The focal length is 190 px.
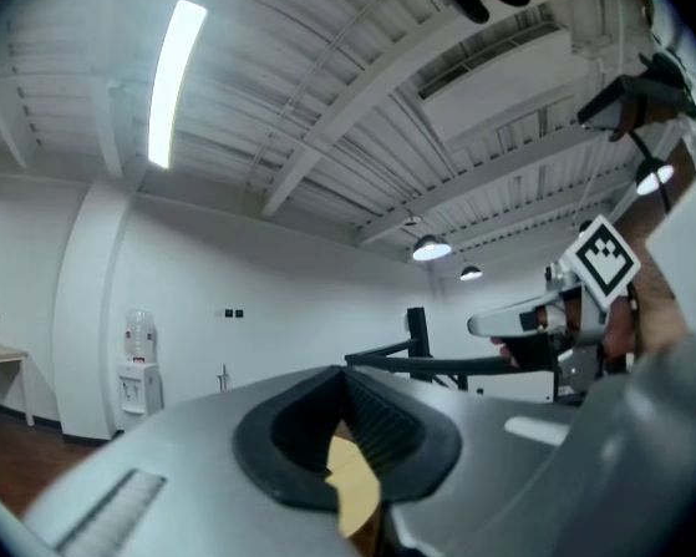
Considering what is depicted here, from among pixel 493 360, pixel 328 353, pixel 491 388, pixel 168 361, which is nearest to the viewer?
pixel 493 360

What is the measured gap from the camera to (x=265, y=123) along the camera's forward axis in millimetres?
1005

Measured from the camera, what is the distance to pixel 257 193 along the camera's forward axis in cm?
206.6

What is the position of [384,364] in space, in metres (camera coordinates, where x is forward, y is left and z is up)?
(0.903, -0.187, -0.438)

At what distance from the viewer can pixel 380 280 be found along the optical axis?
3.314m

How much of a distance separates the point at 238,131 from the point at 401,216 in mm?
2265

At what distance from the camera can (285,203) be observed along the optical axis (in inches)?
92.14

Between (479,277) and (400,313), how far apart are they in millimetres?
2228

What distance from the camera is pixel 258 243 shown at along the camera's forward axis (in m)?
2.018

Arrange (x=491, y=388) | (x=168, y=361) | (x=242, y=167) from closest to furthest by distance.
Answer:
1. (x=168, y=361)
2. (x=242, y=167)
3. (x=491, y=388)

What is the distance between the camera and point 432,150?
5.860ft

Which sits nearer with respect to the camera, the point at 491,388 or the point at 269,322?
the point at 269,322

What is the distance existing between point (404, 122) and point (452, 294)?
12.919 ft

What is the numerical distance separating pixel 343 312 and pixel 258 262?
4.383ft

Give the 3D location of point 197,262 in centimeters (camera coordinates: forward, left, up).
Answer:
(154.4, 149.7, 16.5)

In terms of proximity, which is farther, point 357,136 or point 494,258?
point 494,258

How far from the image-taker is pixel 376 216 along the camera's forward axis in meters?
2.930

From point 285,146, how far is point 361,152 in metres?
0.782

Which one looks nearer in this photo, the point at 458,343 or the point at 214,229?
the point at 214,229

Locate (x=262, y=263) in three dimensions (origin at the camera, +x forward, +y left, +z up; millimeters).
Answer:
(2016, 982, 174)

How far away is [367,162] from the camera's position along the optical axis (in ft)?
6.265

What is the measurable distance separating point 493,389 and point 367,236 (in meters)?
3.809

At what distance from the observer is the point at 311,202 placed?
2412 mm
